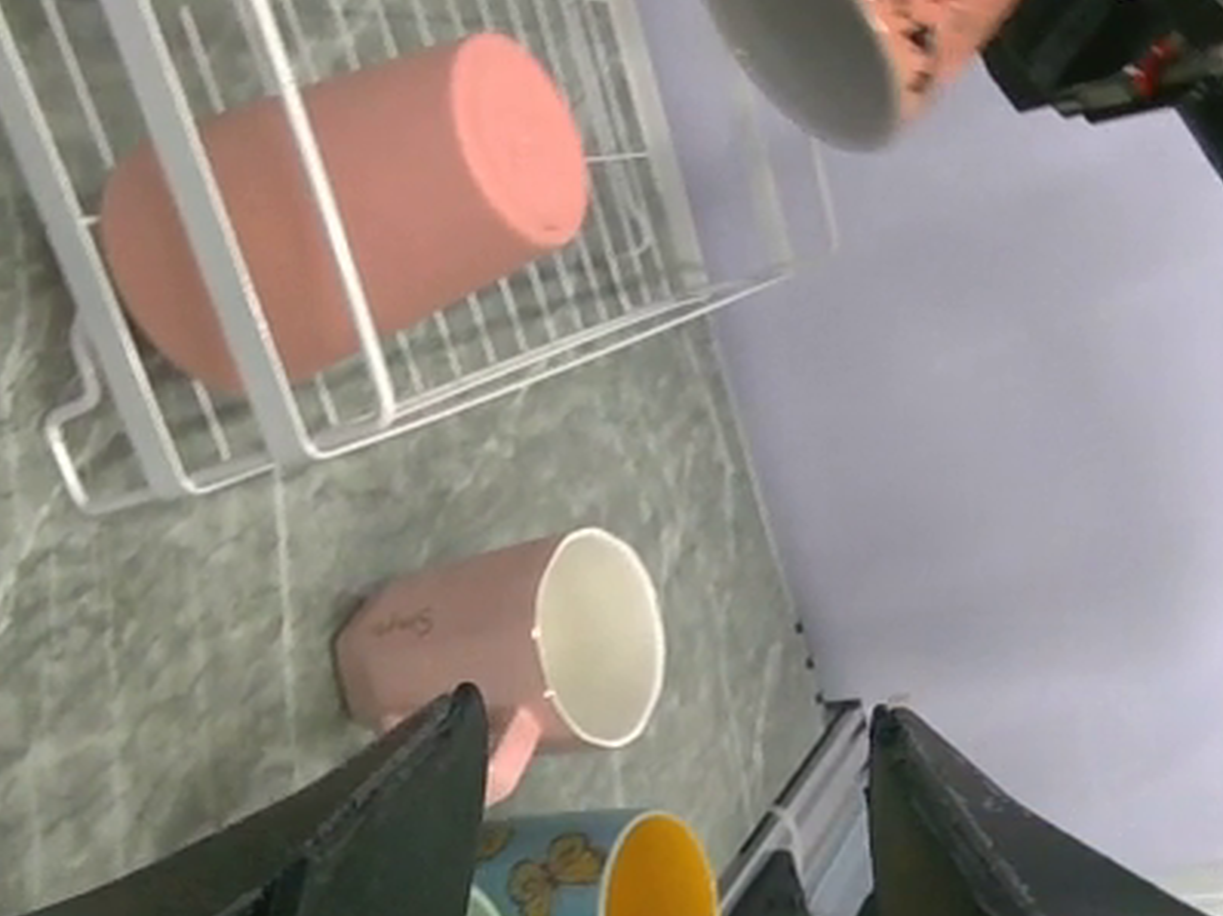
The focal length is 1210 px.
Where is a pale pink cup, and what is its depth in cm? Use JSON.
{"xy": [576, 613], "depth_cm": 48.5}
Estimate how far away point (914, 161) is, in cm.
78.6
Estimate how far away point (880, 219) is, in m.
0.808
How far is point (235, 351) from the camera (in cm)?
33.1
